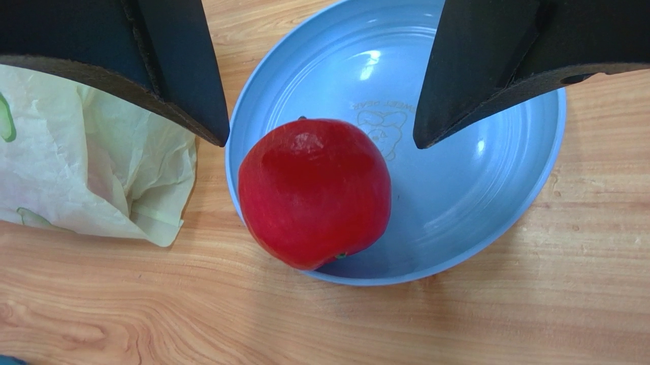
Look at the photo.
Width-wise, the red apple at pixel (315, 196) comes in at 7 centimeters.
